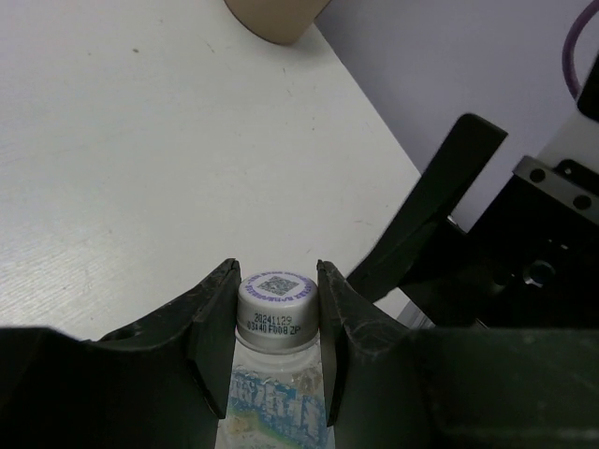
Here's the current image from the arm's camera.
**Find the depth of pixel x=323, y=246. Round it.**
49 centimeters

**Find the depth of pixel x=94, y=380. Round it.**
4 centimeters

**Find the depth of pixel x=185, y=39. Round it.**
50 centimeters

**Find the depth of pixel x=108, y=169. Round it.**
37 centimeters

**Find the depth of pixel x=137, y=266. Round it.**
35 centimeters

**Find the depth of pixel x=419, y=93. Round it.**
70 centimeters

